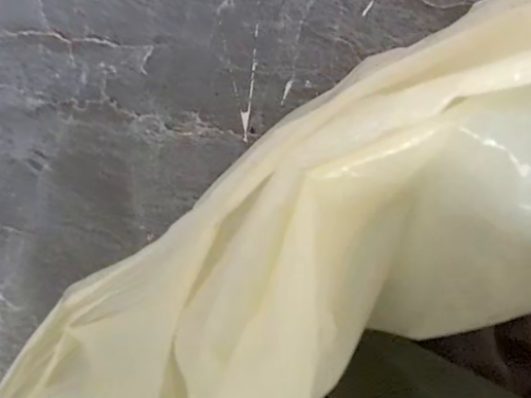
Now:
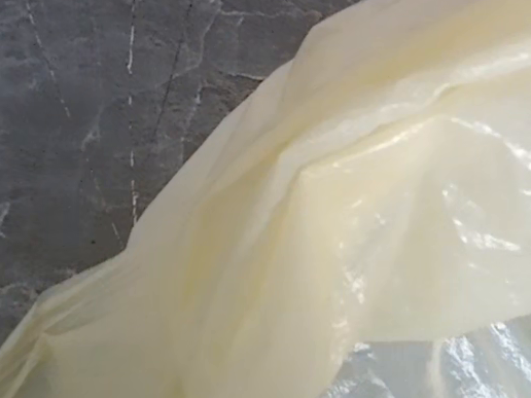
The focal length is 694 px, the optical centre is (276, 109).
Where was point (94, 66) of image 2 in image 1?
out of view
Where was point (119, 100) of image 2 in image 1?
out of view
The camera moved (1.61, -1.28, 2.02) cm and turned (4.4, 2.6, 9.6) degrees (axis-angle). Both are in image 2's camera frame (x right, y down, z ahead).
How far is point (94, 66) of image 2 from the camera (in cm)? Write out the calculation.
In image 1: out of view, so can't triangulate
Depth ≈ 14.2 cm
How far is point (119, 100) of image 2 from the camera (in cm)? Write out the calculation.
In image 1: out of view, so can't triangulate
Depth ≈ 14.3 cm
